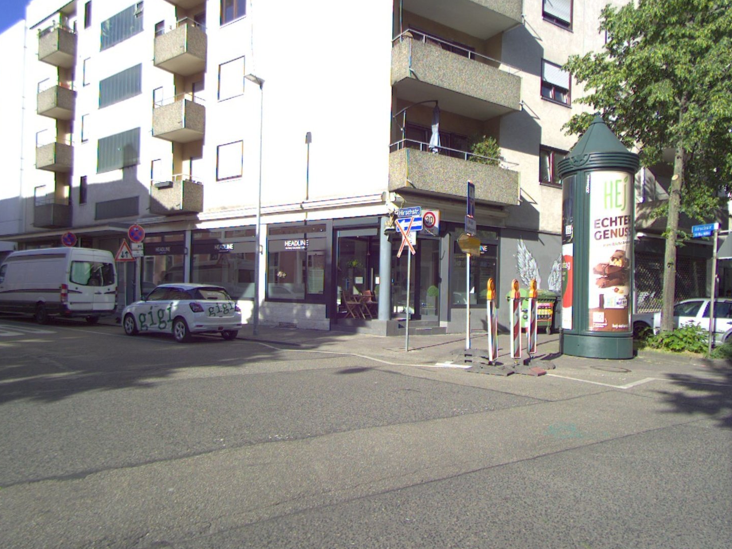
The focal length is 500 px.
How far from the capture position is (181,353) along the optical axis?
33.6ft

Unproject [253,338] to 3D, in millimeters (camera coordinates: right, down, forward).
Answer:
(-3079, 1684, 13485)

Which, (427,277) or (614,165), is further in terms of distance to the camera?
(427,277)

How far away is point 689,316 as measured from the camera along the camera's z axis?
14174 mm

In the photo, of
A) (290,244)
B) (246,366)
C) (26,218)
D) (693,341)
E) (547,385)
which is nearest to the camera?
(547,385)

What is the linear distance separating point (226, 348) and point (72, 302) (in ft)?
26.6

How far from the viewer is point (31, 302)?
55.9 ft

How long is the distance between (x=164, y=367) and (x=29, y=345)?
468 centimetres

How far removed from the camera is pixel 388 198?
14539mm

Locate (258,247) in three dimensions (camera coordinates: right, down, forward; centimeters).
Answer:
(-376, -89, 1716)

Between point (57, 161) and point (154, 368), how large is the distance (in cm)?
2121

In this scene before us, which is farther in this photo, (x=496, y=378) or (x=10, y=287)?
(x=10, y=287)

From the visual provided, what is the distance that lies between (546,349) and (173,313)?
9.39 m

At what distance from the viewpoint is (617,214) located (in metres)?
11.3

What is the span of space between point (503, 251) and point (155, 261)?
15066 mm

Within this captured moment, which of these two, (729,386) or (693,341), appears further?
(693,341)

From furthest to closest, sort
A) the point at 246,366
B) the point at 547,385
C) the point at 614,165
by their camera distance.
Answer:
the point at 614,165 → the point at 246,366 → the point at 547,385

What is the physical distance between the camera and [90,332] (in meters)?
14.1

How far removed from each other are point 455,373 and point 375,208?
6.91m

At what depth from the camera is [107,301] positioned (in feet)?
56.9

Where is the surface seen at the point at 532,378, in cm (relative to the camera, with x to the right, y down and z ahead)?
(276, 167, 842)

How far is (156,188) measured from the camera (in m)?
19.2

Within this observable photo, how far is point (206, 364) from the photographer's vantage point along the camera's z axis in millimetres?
8839
